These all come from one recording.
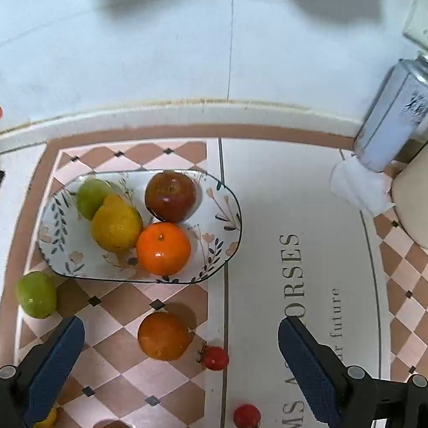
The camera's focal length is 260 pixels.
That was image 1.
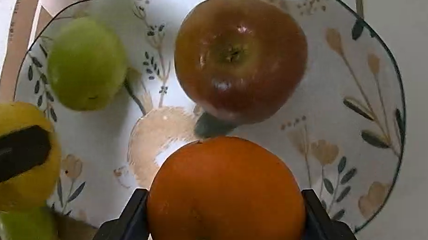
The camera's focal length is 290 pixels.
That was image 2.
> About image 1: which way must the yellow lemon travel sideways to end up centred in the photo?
right
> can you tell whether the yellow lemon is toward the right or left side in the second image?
left
